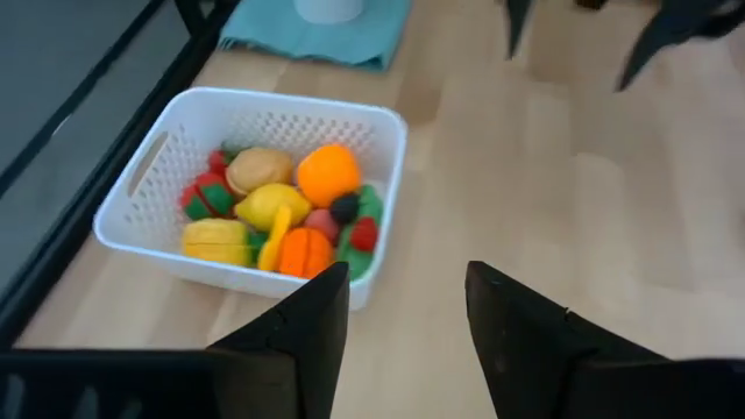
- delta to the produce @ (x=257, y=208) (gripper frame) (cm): 10.6 left; 4.4 down; 18.8 forward
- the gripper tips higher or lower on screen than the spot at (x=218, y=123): lower
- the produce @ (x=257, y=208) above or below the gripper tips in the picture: above
